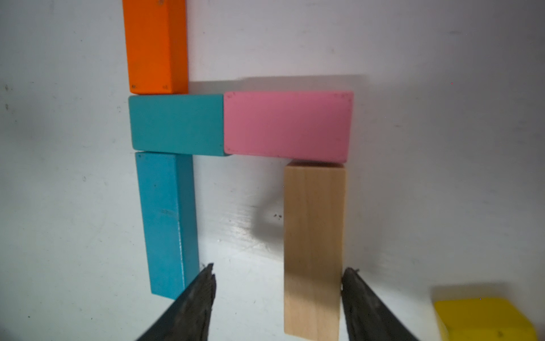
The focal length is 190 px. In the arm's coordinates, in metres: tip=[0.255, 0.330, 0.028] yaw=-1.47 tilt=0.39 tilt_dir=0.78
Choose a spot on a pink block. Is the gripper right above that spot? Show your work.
Pink block: pixel (288, 125)
Going straight down, the gripper lands at: (284, 275)
Offset right in the picture ≈ 0.000 m
Offset up in the picture ≈ 0.070 m
Picture right, in the arm's axes = (cos(yaw), sin(yaw)) = (cos(-1.47), sin(-1.47)) = (0.101, -0.995)
Picture up, in the arm's axes = (-sin(yaw), cos(yaw)) = (0.995, 0.101)
Move = offset right × picture right + offset up × picture up = 0.000 × (0.101, -0.995) + 0.070 × (0.995, 0.101) = (0.070, 0.007) m
Goal = tip + move = (0.255, 0.330) + (0.070, 0.007) = (0.325, 0.337) m
Length of the move = √(0.070² + 0.007²) = 0.070 m
Lined up (within 0.02 m)? 0.070 ≥ 0.02, so no
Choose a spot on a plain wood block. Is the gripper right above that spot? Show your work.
Plain wood block: pixel (314, 236)
Going straight down, the gripper lands at: (284, 275)
Offset right in the picture ≈ 0.014 m
Offset up in the picture ≈ 0.023 m
Picture right, in the arm's axes = (cos(yaw), sin(yaw)) = (cos(-1.47), sin(-1.47)) = (0.101, -0.995)
Picture up, in the arm's axes = (-sin(yaw), cos(yaw)) = (0.995, 0.101)
Move = offset right × picture right + offset up × picture up = 0.014 × (0.101, -0.995) + 0.023 × (0.995, 0.101) = (0.024, -0.012) m
Goal = tip + move = (0.255, 0.330) + (0.024, -0.012) = (0.279, 0.318) m
Length of the move = √(0.024² + (-0.012)²) = 0.027 m
Lined up (within 0.02 m)? 0.027 ≥ 0.02, so no
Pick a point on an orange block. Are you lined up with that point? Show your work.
Orange block: pixel (156, 44)
Going straight down, the gripper lands at: (284, 275)
Offset right in the picture ≈ -0.068 m
Offset up in the picture ≈ 0.109 m
Picture right, in the arm's axes = (cos(yaw), sin(yaw)) = (cos(-1.47), sin(-1.47)) = (0.101, -0.995)
Picture up, in the arm's axes = (-sin(yaw), cos(yaw)) = (0.995, 0.101)
Move = offset right × picture right + offset up × picture up = -0.068 × (0.101, -0.995) + 0.109 × (0.995, 0.101) = (0.102, 0.079) m
Goal = tip + move = (0.255, 0.330) + (0.102, 0.079) = (0.357, 0.409) m
Length of the move = √(0.102² + 0.079²) = 0.129 m
Lined up (within 0.02 m)? 0.129 ≥ 0.02, so no
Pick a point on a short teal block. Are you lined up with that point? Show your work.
Short teal block: pixel (177, 124)
Going straight down, the gripper lands at: (284, 275)
Offset right in the picture ≈ -0.059 m
Offset up in the picture ≈ 0.071 m
Picture right, in the arm's axes = (cos(yaw), sin(yaw)) = (cos(-1.47), sin(-1.47)) = (0.101, -0.995)
Picture up, in the arm's axes = (-sin(yaw), cos(yaw)) = (0.995, 0.101)
Move = offset right × picture right + offset up × picture up = -0.059 × (0.101, -0.995) + 0.071 × (0.995, 0.101) = (0.065, 0.066) m
Goal = tip + move = (0.255, 0.330) + (0.065, 0.066) = (0.320, 0.396) m
Length of the move = √(0.065² + 0.066²) = 0.093 m
Lined up (within 0.02 m)? 0.093 ≥ 0.02, so no
